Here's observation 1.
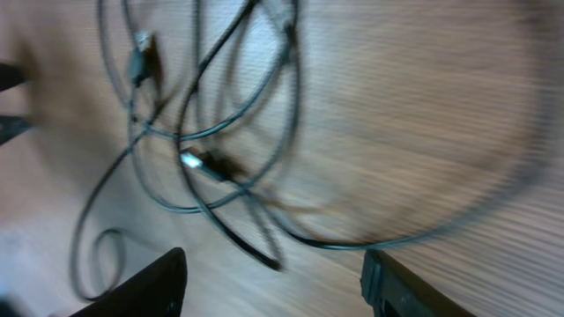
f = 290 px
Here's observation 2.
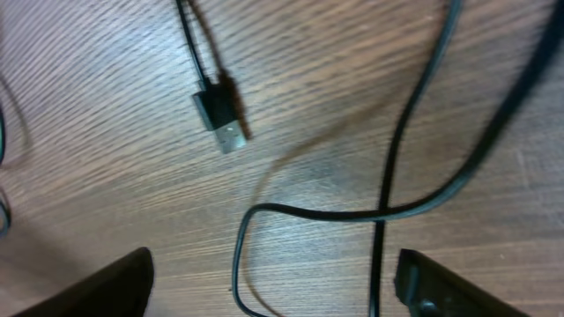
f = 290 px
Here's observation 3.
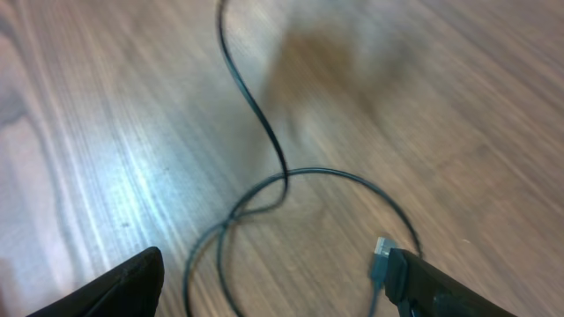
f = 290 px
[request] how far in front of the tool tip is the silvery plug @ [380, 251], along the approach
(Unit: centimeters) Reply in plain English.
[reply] 8.6 centimeters.
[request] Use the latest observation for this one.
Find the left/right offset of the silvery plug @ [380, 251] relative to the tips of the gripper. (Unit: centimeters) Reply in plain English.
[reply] About 7.2 centimeters right.
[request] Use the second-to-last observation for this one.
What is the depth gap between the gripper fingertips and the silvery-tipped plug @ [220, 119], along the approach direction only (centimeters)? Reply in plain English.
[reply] Close to 4.2 centimeters.
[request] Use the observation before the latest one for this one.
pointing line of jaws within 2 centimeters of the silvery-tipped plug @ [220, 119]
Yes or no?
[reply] no
